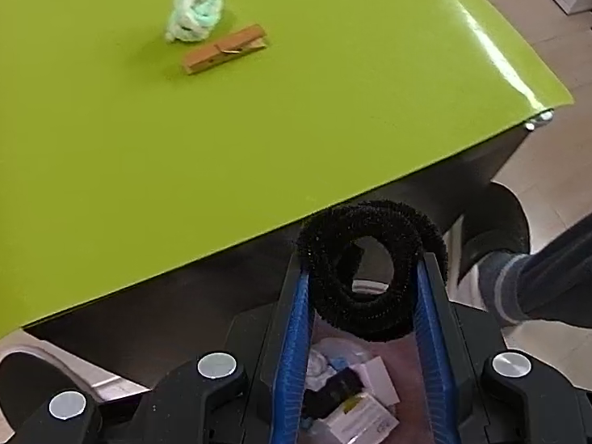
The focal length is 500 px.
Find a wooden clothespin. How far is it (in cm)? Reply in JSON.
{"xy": [252, 38], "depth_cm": 33.5}
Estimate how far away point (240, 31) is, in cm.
33.6
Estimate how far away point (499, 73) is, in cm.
38.7
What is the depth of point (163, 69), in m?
0.321
